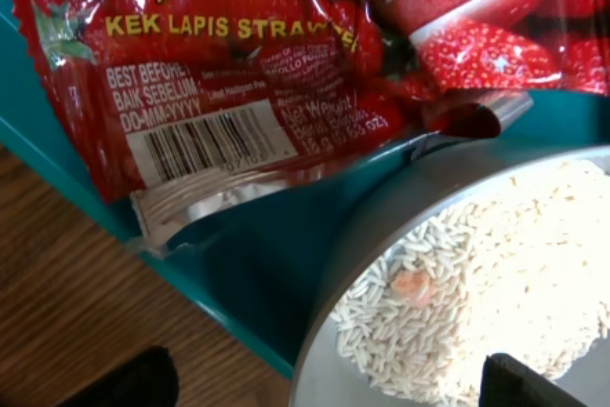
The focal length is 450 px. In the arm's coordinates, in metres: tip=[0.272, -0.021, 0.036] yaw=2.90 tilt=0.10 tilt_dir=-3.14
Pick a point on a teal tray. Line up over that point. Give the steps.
Teal tray: at (247, 272)
Where the gripper would land: (313, 260)
Offset right in the image ≈ -0.018 m
Offset up in the image ≈ 0.000 m
Image right, in the arm's axes = (cos(yaw), sin(yaw)) = (cos(2.90), sin(2.90)) = (-0.971, 0.239)
Image up, in the arm's axes = (-sin(yaw), cos(yaw)) = (-0.239, -0.971)
Move = offset right × image right + offset up × image up = -0.018 × (-0.971, 0.239) + 0.000 × (-0.239, -0.971) = (0.017, -0.004) m
New position = tip + move = (0.272, -0.021) + (0.017, -0.004) = (0.289, -0.025) m
Distance to move = √(0.017² + (-0.004)²) = 0.017 m
Lined up to begin with (within 0.02 m)? 0.017 < 0.02, so yes
